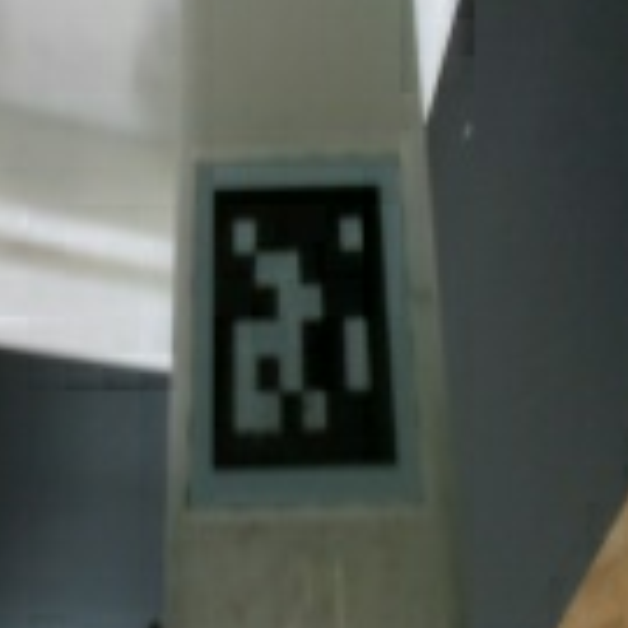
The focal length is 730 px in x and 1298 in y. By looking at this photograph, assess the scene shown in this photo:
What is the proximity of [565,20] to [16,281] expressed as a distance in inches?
6.62

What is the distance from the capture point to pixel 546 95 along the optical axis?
0.783 ft

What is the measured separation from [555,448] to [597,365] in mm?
30

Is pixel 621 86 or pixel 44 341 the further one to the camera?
pixel 621 86

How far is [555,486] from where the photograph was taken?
328 mm

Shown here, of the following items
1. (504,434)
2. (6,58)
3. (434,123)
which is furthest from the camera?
(504,434)

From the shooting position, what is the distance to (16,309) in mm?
209

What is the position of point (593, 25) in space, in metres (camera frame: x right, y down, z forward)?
(0.084, -0.049, 0.230)

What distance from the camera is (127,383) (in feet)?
0.886

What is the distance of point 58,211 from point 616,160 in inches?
7.08

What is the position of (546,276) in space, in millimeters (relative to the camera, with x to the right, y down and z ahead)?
(84, -8, 273)

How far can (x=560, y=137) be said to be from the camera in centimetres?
24.6

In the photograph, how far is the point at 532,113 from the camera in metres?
0.241

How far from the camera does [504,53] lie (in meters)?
0.230

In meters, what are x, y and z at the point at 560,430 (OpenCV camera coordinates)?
(0.101, 0.027, 0.312)

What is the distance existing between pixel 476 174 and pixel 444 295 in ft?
0.106

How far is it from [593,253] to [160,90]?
157mm

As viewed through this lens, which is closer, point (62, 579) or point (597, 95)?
point (597, 95)

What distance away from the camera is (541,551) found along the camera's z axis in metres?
0.348

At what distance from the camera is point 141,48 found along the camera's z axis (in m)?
0.210

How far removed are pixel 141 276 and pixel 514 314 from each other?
14.1cm

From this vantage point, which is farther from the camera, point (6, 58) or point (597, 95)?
point (597, 95)

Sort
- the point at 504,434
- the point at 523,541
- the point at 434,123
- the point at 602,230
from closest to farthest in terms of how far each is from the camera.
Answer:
the point at 434,123, the point at 602,230, the point at 504,434, the point at 523,541
